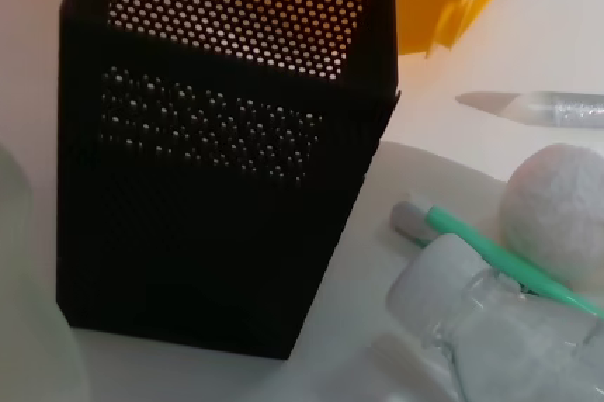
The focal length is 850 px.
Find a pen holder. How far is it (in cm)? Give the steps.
Pixel: (225, 113)
Endpoints: (58, 172), (364, 172)
Span in pixels = 364 - 58 = 306 px
True span ≈ 7.3 cm
Depth = focal length * true span / span in pixels = 850 * 7.3 / 306 = 20.3 cm
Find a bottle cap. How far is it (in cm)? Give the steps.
Pixel: (429, 288)
Endpoints: (400, 321), (468, 246)
Span in pixels = sqrt((468 - 400)^2 + (321 - 246)^2) = 101 px
True span ≈ 3.1 cm
Depth = focal length * true span / span in pixels = 850 * 3.1 / 101 = 26.1 cm
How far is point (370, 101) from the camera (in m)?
0.19
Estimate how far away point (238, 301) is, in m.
0.25
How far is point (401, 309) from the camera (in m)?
0.26
